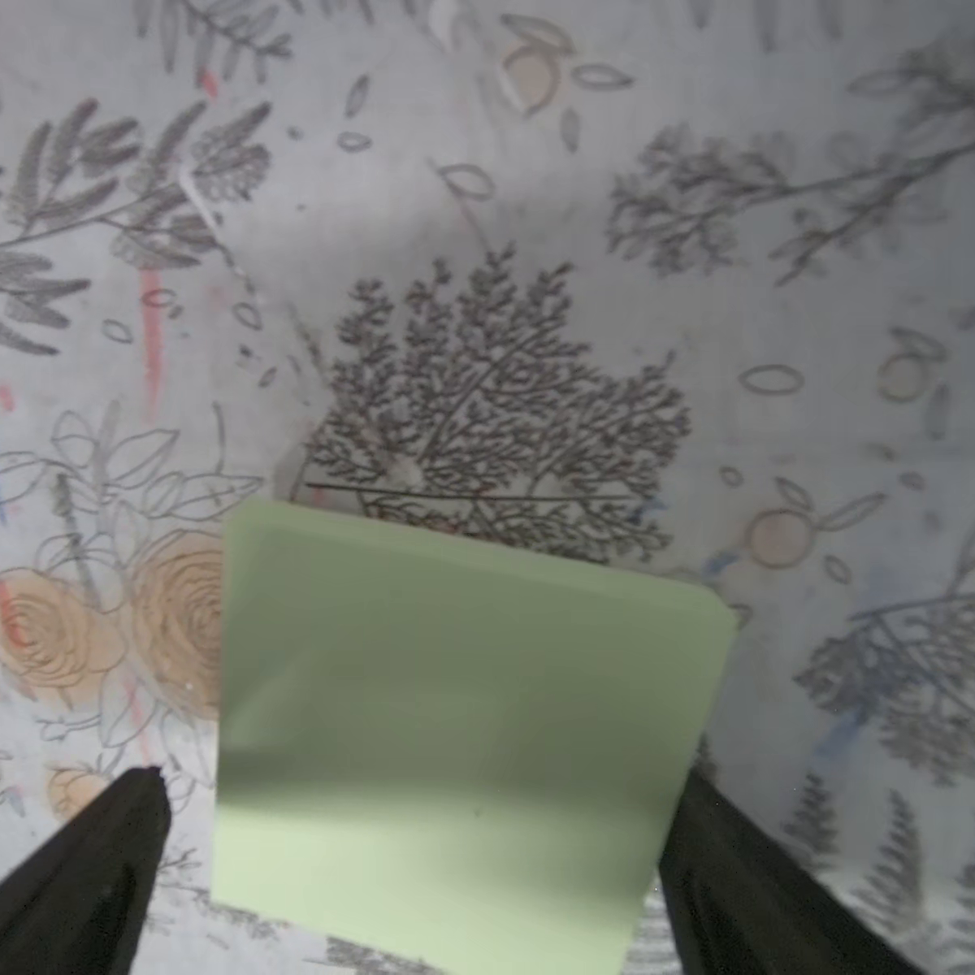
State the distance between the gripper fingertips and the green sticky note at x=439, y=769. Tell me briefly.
1 centimeter.
